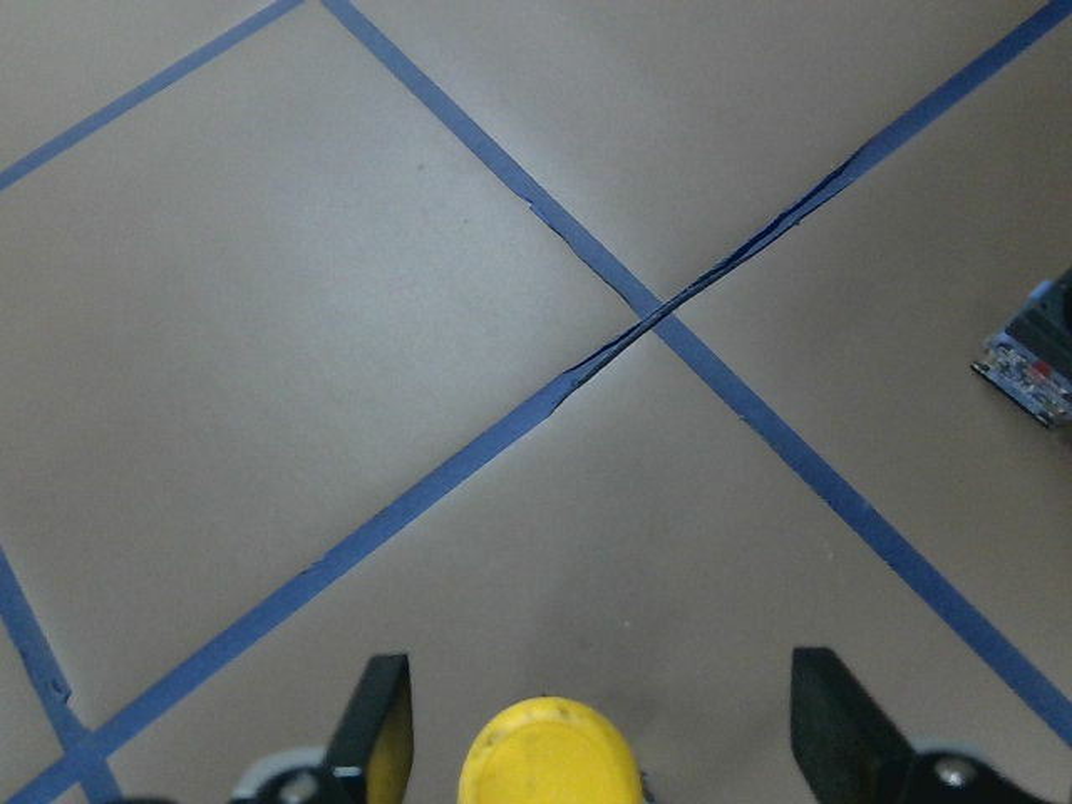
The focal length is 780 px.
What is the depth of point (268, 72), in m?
0.344
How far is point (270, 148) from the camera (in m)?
0.328
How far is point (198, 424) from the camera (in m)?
0.283
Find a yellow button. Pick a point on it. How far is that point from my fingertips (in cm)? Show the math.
Where the fingertips would meet: at (596, 682), depth ≈ 16.0 cm
Yellow button: at (548, 749), depth ≈ 16.1 cm
Forward = object depth − fingertip depth = 16.1 − 16.0 = 0.1 cm
Right of the fingertips ≈ -1.0 cm
Down from the fingertips ≈ 1.4 cm
Straight-line distance = √(forward² + right² + down²) = √(0.1² + (-1.0)² + 1.4²) = 1.7 cm
